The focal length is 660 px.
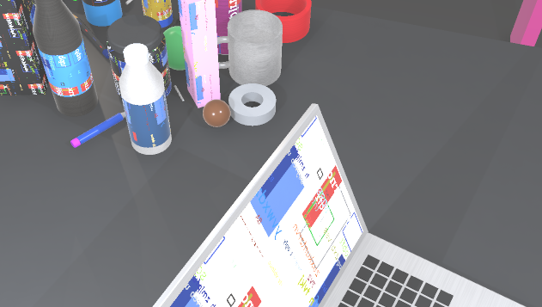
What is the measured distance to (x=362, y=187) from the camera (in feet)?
2.927

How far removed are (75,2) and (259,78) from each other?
381 mm

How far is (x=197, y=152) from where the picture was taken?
929mm

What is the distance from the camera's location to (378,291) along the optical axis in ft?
2.538

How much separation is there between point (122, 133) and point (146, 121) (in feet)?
0.296

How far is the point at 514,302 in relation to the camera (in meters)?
0.768

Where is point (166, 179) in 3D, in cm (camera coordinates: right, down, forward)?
(-14.2, 3.5, 89.6)

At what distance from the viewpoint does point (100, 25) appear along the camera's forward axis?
3.633 ft

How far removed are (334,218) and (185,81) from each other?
380mm

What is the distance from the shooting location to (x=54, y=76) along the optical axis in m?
0.915

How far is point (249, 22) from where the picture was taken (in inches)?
40.22

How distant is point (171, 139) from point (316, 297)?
329 mm

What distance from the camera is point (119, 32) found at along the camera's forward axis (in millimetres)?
922

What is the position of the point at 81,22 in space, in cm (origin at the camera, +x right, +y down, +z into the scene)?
(-31.2, -21.5, 109.8)

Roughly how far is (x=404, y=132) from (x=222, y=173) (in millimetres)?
272

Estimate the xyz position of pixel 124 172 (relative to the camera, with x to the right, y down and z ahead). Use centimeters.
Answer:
(-20.0, 2.6, 90.3)

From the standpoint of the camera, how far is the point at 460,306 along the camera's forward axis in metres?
0.763
